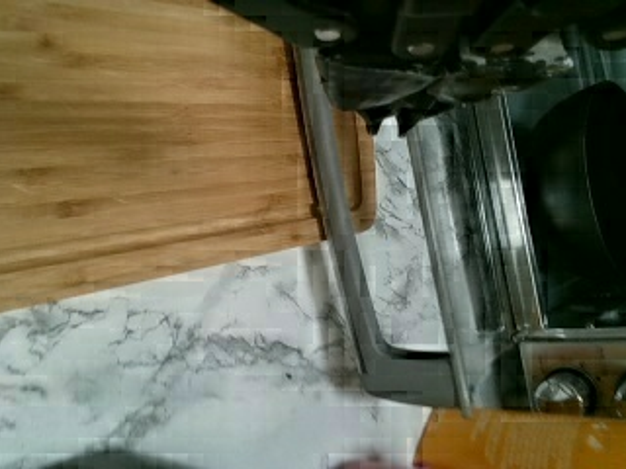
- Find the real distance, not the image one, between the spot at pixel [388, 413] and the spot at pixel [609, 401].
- About 157 mm, straight-line.
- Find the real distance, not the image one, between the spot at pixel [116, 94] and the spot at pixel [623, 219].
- About 452 mm, straight-line.
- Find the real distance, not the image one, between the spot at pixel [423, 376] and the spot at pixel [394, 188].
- About 161 mm, straight-line.
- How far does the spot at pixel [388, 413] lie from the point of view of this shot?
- Roughly 415 mm from the viewpoint.
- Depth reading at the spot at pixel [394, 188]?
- About 453 mm from the camera.
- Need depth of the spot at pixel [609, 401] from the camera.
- The depth is 435 mm.
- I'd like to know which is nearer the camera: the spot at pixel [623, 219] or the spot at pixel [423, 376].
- The spot at pixel [423, 376], by the look of it.
